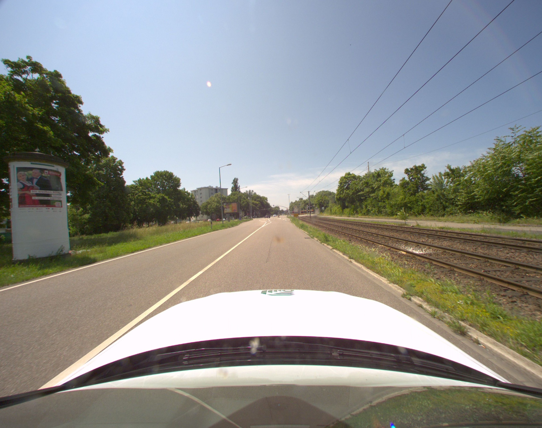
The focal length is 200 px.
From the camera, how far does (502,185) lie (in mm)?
15077

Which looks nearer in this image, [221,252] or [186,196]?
[221,252]

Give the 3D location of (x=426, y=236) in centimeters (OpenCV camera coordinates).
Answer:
(792, 120, 1060)

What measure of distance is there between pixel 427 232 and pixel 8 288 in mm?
17669

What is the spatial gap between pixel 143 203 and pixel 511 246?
5907 centimetres

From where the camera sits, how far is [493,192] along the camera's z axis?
15.4m

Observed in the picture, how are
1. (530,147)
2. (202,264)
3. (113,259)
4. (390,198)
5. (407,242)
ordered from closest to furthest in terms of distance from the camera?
(202,264)
(113,259)
(407,242)
(530,147)
(390,198)

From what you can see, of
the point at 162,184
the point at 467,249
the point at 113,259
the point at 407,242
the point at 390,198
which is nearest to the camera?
the point at 467,249

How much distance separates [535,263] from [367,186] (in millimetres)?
39193

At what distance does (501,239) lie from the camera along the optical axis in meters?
8.46

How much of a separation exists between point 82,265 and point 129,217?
129 feet

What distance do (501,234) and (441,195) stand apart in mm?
14503

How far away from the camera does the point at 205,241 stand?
510 inches

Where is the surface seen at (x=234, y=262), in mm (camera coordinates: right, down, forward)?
(-1333, 1620, 6711)

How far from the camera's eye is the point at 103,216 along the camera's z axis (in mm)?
34051

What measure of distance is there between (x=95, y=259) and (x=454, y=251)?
12.8 meters

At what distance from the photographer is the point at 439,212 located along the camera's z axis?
73.4 feet

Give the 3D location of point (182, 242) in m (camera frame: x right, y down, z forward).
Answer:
(-5.75, 1.85, 12.61)

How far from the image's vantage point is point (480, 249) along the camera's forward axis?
274 inches

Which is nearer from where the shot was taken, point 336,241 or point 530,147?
point 336,241

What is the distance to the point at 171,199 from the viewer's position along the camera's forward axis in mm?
72254

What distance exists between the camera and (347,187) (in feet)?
176

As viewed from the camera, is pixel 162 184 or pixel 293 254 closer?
pixel 293 254
